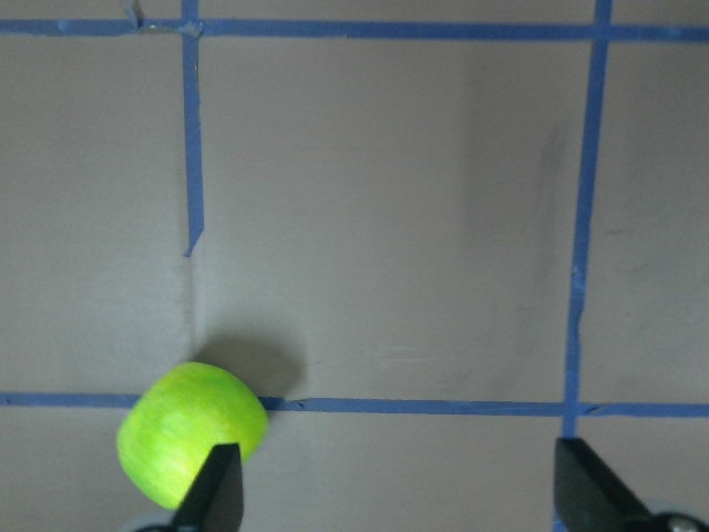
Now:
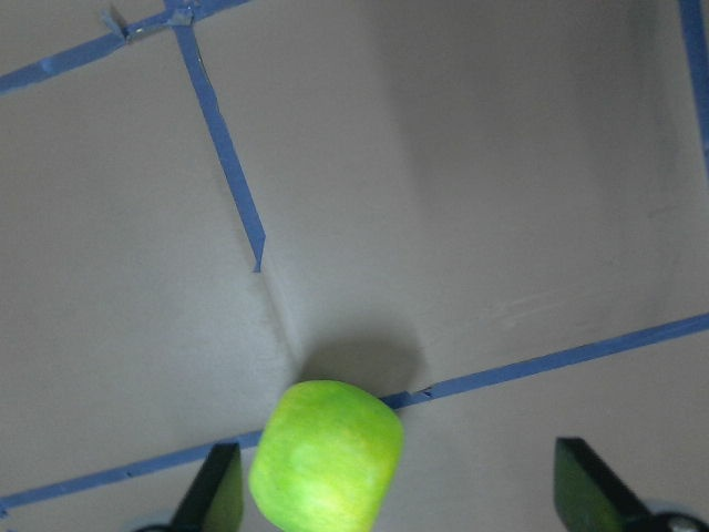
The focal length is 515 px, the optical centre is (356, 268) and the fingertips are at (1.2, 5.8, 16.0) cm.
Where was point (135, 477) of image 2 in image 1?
[13, 405]
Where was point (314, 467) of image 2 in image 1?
[178, 433]
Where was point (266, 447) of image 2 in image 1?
[143, 405]
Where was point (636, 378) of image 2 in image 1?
[476, 441]
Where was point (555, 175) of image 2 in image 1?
[453, 255]
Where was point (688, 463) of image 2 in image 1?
[503, 526]
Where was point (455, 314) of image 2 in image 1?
[343, 343]
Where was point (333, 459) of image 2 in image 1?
[197, 431]
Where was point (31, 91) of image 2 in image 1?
[40, 40]
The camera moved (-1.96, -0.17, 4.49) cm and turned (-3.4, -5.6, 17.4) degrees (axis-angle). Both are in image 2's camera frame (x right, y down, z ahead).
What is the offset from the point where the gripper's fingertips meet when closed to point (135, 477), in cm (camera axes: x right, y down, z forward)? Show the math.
Match in image 1: (13, 405)
Lens distortion: small
With the camera's turn undone = (13, 405) rotated by (3.4, 5.6, -17.4) degrees = (133, 449)
Parallax in y = 449 - 477 = -28 px
Pixels from centre = 449 - 268 = 181 px
Depth = (focal length × move down - pixels from centre × move ahead) / parallax = (515 × (-0.17) - 181 × 4.49) / (-28) = (-87.55 - 812.69) / (-28) = -900.24 / (-28) = 32.2 cm
Right of the camera = (x - centre x) × depth / focal length = (135 - 356) × 32.2 / 515 = -13.8 cm
Down from the camera = (y - centre y) × depth / focal length = (477 - 268) × 32.2 / 515 = 13.1 cm
Offset = (right, down, depth) - fingertips = (-13.8, 13.1, 32.2) - (1.2, 5.8, 16.0) = (-15.0, 7.3, 16.2) cm
If I closed now, would that point be between the fingertips? no
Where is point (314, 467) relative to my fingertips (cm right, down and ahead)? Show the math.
Match in image 1: (178, 433)
Lens distortion: small
With the camera's turn undone = (178, 433) rotated by (3.4, 5.6, -17.4) degrees = (285, 433)
Parallax in y = 433 - 467 = -34 px
Pixels from centre = 433 - 268 = 165 px
Depth = (focal length × move down - pixels from centre × move ahead) / parallax = (515 × (-0.17) - 165 × 4.49) / (-34) = (-87.55 - 740.85) / (-34) = -828.4 / (-34) = 24.4 cm
Right of the camera = (x - centre x) × depth / focal length = (314 - 356) × 24.4 / 515 = -2.0 cm
Down from the camera = (y - centre y) × depth / focal length = (467 - 268) × 24.4 / 515 = 9.4 cm
Offset = (right, down, depth) - fingertips = (-2.0, 9.4, 24.4) - (1.2, 5.8, 16.0) = (-3.2, 3.6, 8.4) cm
If I closed now, would that point be between the fingertips? no
